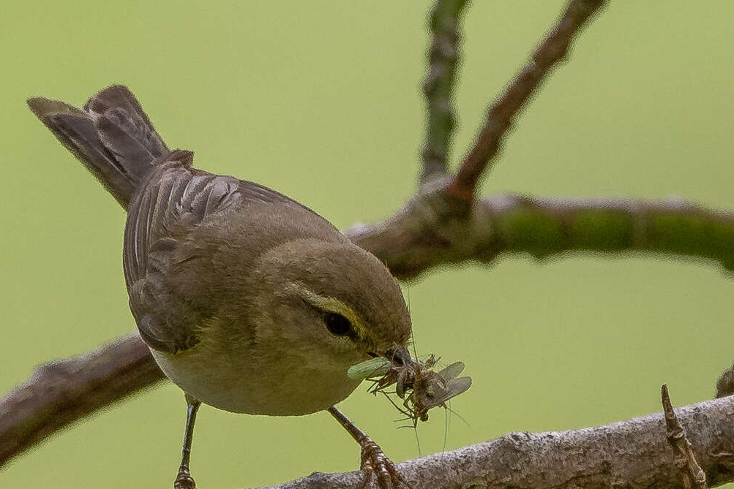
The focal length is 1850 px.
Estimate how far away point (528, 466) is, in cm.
31.6
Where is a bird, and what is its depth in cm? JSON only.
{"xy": [234, 281], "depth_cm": 38.8}
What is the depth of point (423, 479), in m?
0.318
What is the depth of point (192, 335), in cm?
38.0
